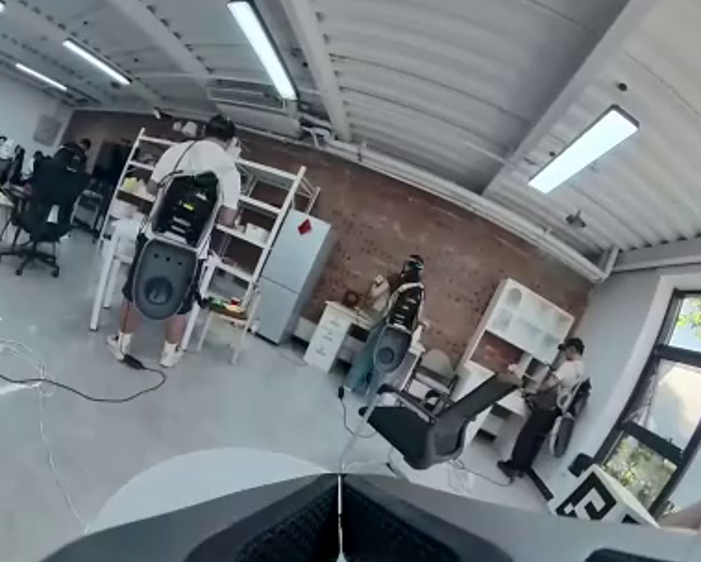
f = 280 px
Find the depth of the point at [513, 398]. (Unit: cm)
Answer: Its depth is about 263.6 centimetres.
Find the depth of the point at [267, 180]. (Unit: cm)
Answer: Its depth is about 359.8 centimetres.
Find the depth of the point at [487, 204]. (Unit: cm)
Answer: Its depth is about 300.6 centimetres.
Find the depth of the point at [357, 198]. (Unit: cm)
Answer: Its depth is about 360.3 centimetres.
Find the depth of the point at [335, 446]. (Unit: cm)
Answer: Its depth is about 162.9 centimetres.
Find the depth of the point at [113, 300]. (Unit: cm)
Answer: Its depth is about 212.4 centimetres.
